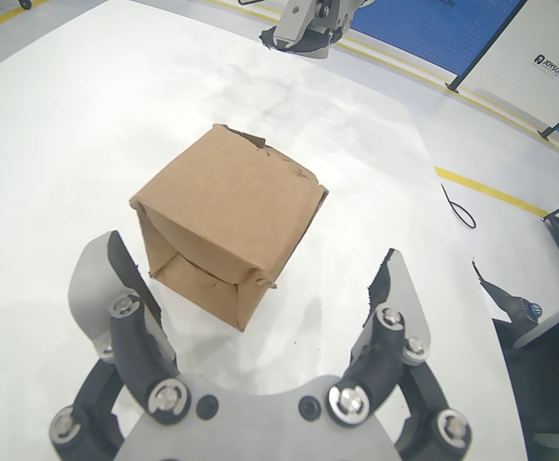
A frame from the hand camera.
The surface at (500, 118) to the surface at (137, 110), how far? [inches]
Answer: They're about 150.5 inches apart.
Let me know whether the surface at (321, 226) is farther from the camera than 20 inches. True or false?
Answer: false
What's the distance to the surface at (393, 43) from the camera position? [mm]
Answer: Approximately 2542 millimeters.
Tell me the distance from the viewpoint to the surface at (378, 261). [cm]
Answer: Somewhere near 24.8 centimeters.
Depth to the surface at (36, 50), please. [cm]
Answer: The surface at (36, 50) sits about 25.0 centimeters away.
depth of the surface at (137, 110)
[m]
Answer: It's about 0.249 meters away.
